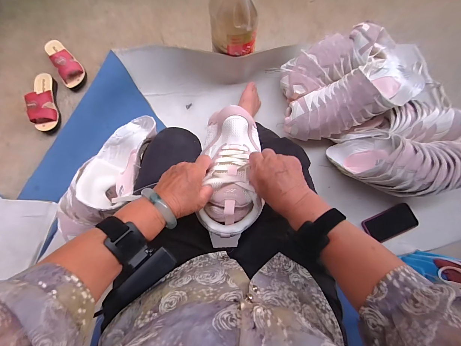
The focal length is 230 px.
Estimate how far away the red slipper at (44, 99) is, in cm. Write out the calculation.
Edges: (41, 73), (47, 133)
Physical size across the view ≈ 21.4 cm
Size in pixels = √((47 - 41)² + (133 - 73)²) = 60 px
Distance = focal length · physical size / size in pixels = 230 · 21.4 / 60 = 82.0 cm
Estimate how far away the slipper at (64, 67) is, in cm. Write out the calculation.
Edges: (52, 39), (80, 88)
Physical size across the view ≈ 20.7 cm
Size in pixels = √((80 - 52)² + (88 - 39)²) = 56 px
Distance = focal length · physical size / size in pixels = 230 · 20.7 / 56 = 85.0 cm
